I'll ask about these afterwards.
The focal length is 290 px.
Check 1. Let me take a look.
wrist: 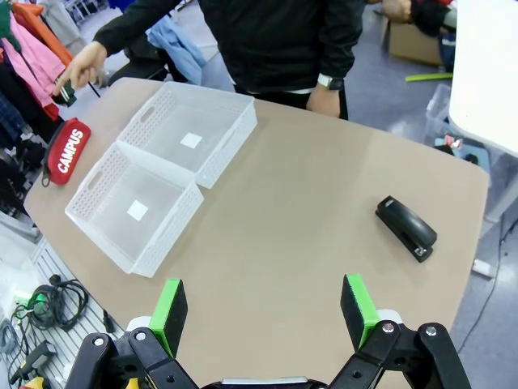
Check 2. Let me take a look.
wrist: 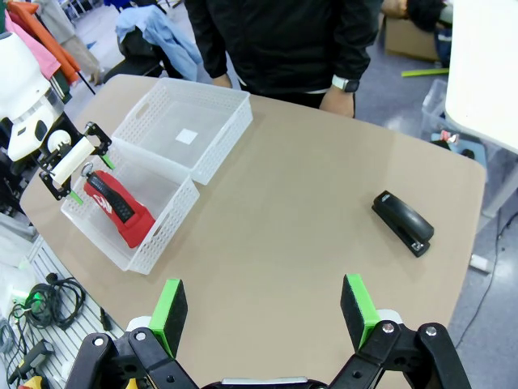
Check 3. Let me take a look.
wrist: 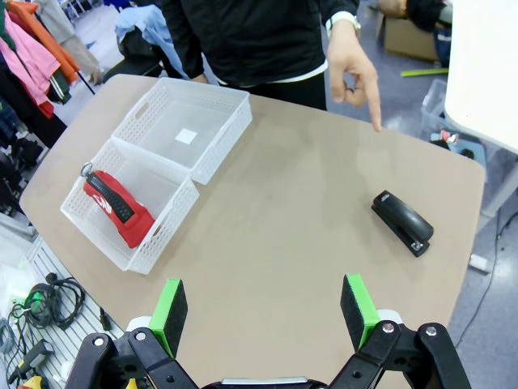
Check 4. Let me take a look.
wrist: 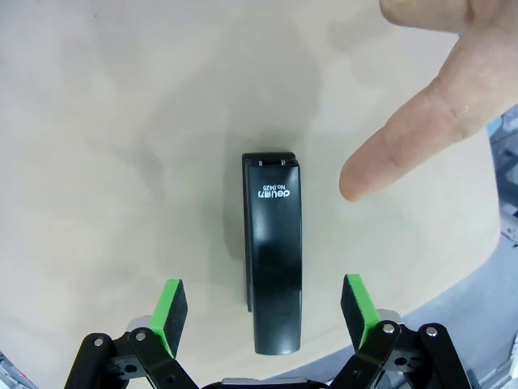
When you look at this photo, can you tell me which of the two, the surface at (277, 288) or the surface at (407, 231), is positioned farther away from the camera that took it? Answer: surface at (407, 231)
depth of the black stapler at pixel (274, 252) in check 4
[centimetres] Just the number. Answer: 15.1
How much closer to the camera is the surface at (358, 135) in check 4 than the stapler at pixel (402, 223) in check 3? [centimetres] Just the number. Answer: 23.6
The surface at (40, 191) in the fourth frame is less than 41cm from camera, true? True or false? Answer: true
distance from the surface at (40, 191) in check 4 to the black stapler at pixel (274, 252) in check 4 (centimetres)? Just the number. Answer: 17.8
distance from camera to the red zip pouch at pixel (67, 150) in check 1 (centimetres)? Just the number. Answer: 76.5
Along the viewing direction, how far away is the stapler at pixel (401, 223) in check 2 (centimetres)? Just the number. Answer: 41.7
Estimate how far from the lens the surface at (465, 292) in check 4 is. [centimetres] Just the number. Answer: 144.3
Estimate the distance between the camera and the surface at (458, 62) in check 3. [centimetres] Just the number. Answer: 61.4
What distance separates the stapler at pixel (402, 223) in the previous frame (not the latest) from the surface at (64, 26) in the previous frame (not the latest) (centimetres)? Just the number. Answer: 287.9
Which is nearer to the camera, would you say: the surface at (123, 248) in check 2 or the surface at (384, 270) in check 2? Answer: surface at (384, 270) in check 2
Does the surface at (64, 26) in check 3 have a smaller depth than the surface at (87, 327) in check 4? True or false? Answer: false
